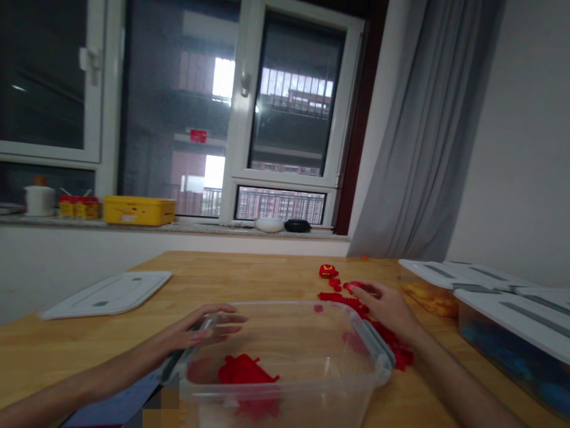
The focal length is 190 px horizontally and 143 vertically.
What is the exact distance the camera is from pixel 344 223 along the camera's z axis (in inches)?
38.26

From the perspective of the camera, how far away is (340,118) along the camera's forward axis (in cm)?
103.3

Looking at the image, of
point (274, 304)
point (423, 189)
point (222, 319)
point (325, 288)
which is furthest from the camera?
point (423, 189)

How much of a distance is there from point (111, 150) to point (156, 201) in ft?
1.334

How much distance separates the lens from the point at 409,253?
0.970 m

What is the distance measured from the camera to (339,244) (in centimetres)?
97.6

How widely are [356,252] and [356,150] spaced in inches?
28.32

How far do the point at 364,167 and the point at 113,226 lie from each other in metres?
1.186

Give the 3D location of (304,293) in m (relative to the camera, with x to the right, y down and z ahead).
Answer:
(0.061, 0.320, 0.568)

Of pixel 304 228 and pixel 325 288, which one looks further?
pixel 304 228

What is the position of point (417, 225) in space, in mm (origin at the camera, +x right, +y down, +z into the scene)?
(701, 82, 921)

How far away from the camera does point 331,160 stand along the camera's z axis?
1.051 metres

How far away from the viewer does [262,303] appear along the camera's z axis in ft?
1.677

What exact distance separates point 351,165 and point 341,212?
1.073 feet

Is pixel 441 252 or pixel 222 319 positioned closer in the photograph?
pixel 222 319

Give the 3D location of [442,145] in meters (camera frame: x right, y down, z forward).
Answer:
(0.776, -0.452, 0.841)

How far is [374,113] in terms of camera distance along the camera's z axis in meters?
0.898

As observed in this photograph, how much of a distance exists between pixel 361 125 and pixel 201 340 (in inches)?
46.04

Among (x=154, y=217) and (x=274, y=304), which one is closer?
(x=274, y=304)

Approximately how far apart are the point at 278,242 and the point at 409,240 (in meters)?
0.702

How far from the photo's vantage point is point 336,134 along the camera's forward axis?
104.5 cm

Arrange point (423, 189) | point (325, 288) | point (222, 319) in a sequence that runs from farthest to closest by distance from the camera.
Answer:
point (423, 189), point (325, 288), point (222, 319)

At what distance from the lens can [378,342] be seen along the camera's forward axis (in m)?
0.243
